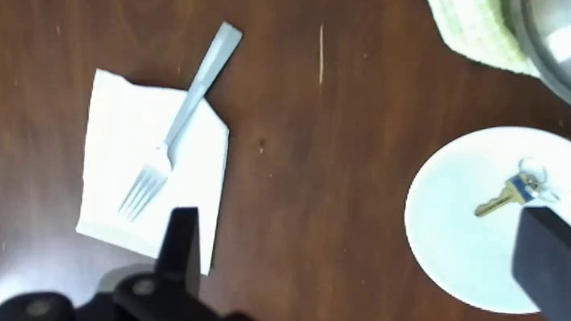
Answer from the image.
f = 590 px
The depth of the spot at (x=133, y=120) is 53.0 cm.
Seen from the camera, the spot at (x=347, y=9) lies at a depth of 44.3 cm.
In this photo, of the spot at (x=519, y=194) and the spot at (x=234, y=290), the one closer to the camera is the spot at (x=519, y=194).
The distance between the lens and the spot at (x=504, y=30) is 40.4 cm.
